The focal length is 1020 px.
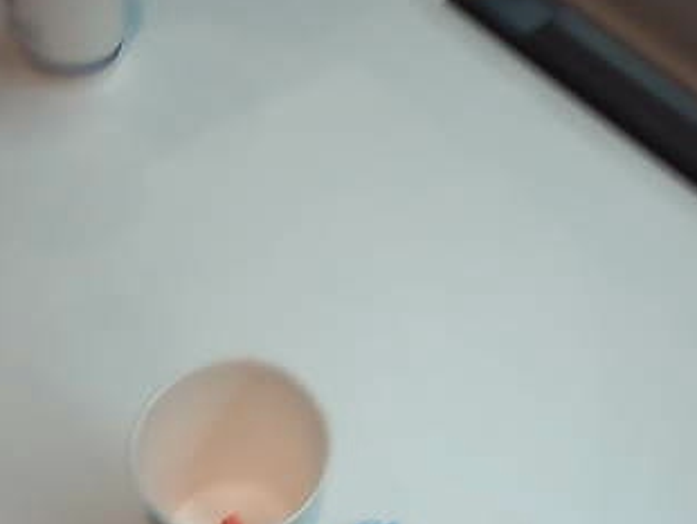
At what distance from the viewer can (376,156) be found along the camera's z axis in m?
0.580

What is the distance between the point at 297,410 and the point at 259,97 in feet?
0.839

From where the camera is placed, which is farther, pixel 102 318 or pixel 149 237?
pixel 149 237

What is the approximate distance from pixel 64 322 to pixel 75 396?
0.136 ft

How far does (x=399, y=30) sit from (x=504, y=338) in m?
0.229

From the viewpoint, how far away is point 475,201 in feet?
1.862

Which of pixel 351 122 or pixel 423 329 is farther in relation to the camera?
pixel 351 122

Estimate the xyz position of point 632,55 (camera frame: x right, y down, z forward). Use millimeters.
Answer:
(181, -131, 657)

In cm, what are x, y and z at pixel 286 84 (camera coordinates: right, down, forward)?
(-3.5, -10.2, 60.7)

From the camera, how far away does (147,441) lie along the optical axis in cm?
37.6

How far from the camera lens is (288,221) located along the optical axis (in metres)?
0.545

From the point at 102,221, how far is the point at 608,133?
296mm

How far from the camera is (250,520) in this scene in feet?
1.421

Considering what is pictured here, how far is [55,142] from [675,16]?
380 millimetres

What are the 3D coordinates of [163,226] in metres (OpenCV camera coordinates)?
(-0.095, -0.018, 0.534)

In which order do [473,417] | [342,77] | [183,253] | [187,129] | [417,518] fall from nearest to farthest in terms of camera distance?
[417,518] → [473,417] → [183,253] → [187,129] → [342,77]

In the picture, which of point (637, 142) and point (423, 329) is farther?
point (637, 142)

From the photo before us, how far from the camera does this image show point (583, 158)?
596 millimetres

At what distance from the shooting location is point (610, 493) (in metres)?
0.464

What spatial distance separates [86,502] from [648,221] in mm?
336

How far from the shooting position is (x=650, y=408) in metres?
0.495

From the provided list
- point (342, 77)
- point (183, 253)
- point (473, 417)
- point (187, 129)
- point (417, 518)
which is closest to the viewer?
point (417, 518)

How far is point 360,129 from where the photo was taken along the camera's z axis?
1.938 ft
